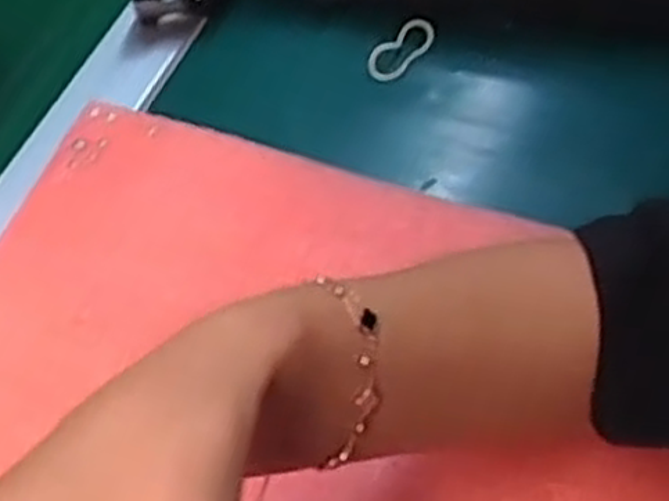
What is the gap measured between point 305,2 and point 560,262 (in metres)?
0.23

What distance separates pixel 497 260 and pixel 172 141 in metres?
0.19

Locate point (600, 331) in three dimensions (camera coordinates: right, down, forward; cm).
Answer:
(8.1, 2.4, 31.7)

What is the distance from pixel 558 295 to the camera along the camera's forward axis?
0.32 metres

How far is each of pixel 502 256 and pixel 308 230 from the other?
13.1 cm

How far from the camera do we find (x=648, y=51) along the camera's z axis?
19.44 inches

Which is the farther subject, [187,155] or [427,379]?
[187,155]

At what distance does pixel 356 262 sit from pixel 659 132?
163mm

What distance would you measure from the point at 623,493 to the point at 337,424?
0.15 metres

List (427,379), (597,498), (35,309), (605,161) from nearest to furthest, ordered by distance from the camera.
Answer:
(427,379)
(597,498)
(35,309)
(605,161)

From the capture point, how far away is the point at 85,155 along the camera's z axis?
0.46 meters

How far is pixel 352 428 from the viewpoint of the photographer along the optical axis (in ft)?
0.93

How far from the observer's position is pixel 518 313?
12.37 inches

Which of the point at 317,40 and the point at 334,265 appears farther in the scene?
the point at 317,40

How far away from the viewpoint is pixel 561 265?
33.1cm

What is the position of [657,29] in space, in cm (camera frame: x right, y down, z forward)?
(15.3, -10.5, 49.1)

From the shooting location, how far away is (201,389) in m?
0.23

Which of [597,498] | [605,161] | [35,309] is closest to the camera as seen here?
[597,498]

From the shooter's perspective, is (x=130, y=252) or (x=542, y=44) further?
(x=542, y=44)

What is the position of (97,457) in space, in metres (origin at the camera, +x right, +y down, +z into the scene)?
(-0.050, 0.043, 0.219)

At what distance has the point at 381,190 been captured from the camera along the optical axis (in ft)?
1.47

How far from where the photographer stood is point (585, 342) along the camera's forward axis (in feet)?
1.04

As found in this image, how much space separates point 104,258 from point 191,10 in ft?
0.49
